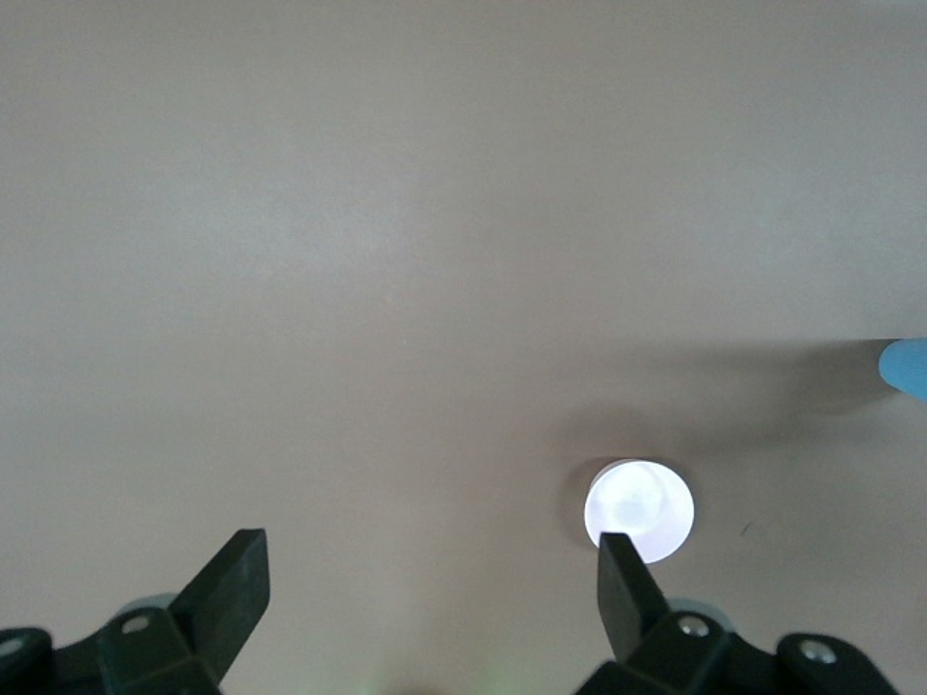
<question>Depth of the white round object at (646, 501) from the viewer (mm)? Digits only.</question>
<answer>649</answer>
